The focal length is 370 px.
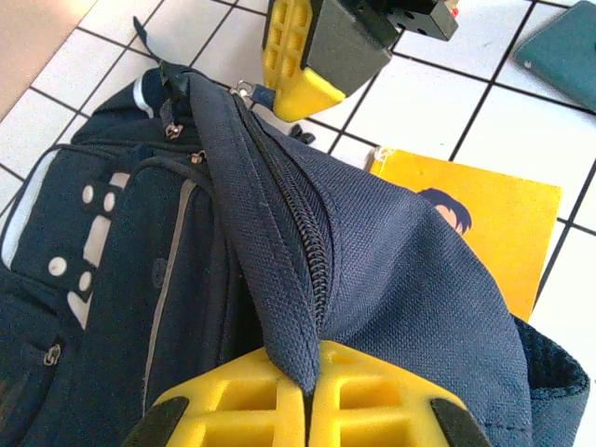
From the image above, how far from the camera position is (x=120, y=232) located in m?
0.23

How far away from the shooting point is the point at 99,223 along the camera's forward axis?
27.6 cm

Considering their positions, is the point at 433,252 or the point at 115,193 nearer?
the point at 433,252

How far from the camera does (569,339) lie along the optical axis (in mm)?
258

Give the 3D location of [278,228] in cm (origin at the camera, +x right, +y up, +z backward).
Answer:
(-0.4, -0.1, -8.9)

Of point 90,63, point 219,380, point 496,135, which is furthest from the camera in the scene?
point 90,63

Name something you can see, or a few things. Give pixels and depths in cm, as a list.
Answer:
- zip (316,265): 8.8 cm

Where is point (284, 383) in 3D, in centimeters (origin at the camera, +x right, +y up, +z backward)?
(-0.2, -3.0, -6.9)

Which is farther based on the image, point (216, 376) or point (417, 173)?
point (417, 173)

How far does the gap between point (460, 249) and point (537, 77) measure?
0.29 m

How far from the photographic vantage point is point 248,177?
3.71 inches

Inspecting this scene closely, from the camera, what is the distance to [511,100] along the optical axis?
32.2 cm

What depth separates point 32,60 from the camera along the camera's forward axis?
0.45 meters

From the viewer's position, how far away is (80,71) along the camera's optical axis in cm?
45.3

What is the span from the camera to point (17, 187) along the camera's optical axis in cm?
41.5

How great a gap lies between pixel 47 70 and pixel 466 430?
0.58m

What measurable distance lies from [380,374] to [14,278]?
13.16 inches

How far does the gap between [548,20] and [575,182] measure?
0.540 feet
